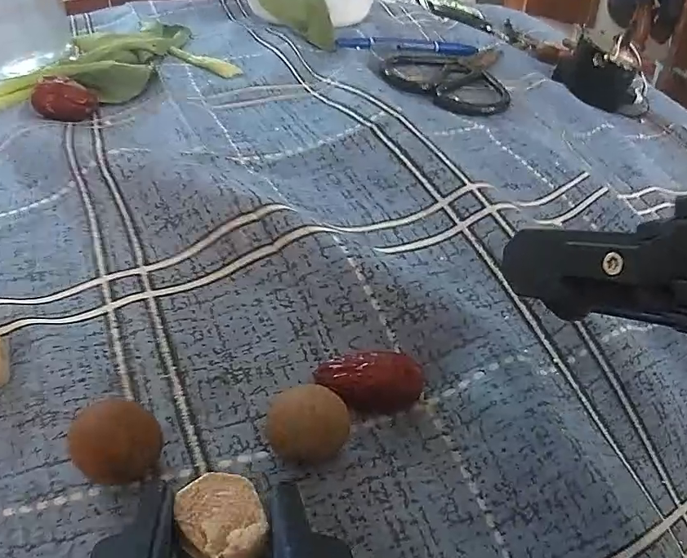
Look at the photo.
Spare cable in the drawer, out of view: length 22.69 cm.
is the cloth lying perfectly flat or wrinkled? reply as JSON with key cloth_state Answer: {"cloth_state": "wrinkled"}
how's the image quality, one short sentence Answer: The image is a bit soft and grainy, but the main objects are clear enough to make out.
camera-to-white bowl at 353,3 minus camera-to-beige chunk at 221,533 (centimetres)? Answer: It's 29.5 cm farther away.
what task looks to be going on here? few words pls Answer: picking up small items from a table
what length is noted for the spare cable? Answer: 22.69 cm
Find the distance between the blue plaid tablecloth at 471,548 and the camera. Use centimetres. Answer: 12.0 cm or so.
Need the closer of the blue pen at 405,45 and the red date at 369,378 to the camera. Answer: The red date is closer.
